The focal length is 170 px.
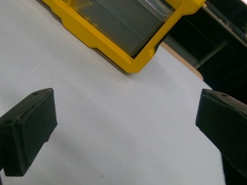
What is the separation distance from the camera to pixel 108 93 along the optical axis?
0.210 meters

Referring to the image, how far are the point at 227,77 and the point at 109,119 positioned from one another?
1829 millimetres

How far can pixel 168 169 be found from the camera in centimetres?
19.4

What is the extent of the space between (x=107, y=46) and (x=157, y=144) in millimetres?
143

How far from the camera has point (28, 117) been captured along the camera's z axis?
6.5cm

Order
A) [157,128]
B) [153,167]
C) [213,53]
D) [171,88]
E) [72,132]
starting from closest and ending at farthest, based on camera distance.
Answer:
[72,132] < [153,167] < [157,128] < [171,88] < [213,53]

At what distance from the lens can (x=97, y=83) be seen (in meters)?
0.209

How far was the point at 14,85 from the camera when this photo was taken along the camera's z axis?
0.146 meters

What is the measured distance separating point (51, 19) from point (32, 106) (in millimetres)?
205

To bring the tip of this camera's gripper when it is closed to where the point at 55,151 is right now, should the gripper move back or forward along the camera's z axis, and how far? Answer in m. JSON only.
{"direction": "forward", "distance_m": 0.022}

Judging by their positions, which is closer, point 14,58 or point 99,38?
point 14,58

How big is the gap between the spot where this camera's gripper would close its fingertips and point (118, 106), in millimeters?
95

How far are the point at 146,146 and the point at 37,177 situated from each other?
4.68 inches

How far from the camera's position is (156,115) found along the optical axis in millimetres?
238

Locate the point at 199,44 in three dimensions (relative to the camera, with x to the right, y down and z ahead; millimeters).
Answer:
(661, -422, 1505)

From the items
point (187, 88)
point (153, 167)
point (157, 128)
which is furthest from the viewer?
point (187, 88)

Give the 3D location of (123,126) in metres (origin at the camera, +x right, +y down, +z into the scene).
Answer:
(-0.001, 0.039, 0.193)

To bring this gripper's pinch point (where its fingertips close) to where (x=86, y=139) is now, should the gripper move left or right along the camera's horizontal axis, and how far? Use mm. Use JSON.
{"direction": "left", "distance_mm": 36}

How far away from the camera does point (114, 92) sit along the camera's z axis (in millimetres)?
218

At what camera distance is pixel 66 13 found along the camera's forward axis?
0.735 ft

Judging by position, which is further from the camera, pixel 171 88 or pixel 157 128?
pixel 171 88

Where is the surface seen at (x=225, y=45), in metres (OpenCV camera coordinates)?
(0.921, -0.423, 1.570)

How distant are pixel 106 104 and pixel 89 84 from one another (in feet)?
0.105

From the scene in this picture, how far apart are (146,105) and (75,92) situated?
0.339 feet

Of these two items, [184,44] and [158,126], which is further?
[184,44]

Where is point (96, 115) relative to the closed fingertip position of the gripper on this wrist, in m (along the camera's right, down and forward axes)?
(-0.031, 0.018, 0.068)

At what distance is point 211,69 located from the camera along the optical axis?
171.4 centimetres
